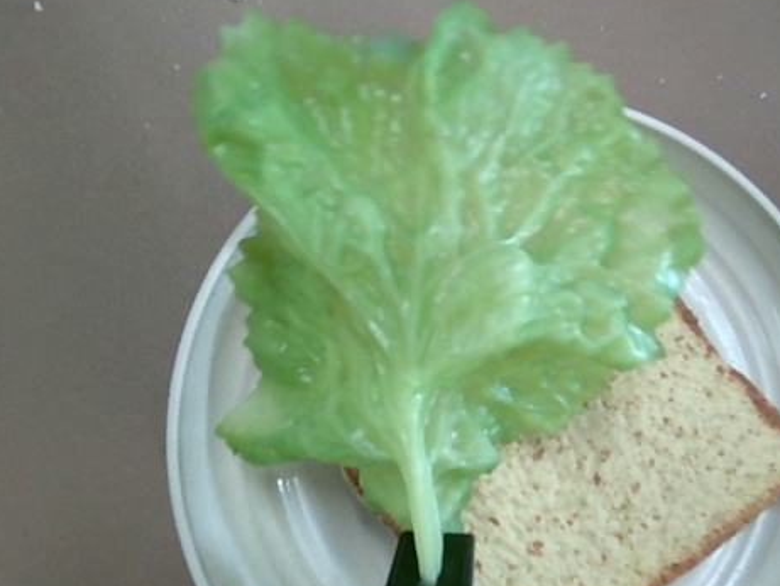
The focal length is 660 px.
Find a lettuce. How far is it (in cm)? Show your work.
Pixel: (445, 249)
Edge pixels: (261, 464), (542, 40)
Apparent size = √((542 − 261)² + (464 − 40)²) = 509 px
True size ≈ 11.0 cm
Depth = focal length × true size ÷ apparent size = 660 × 11.0 ÷ 509 = 14.3 cm
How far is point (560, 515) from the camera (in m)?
0.178
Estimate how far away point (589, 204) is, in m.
0.140
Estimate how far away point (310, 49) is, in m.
0.126
